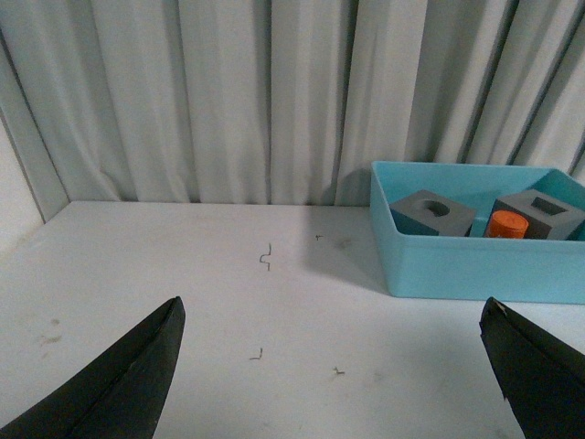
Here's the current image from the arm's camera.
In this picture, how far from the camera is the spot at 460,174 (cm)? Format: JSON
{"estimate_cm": 61.5}
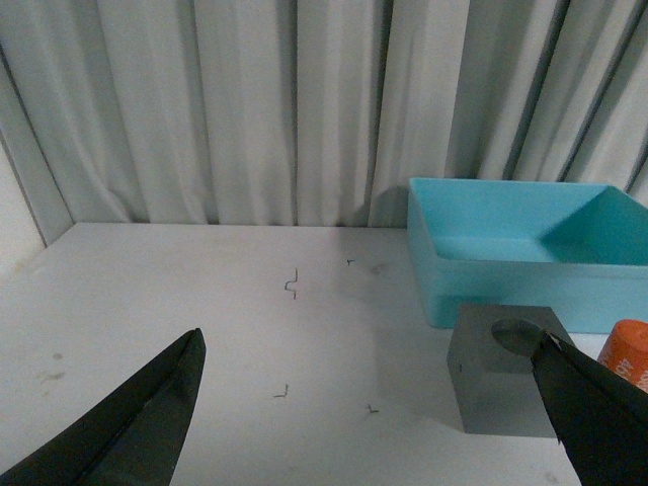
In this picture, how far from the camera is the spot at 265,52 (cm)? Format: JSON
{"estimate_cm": 53.2}
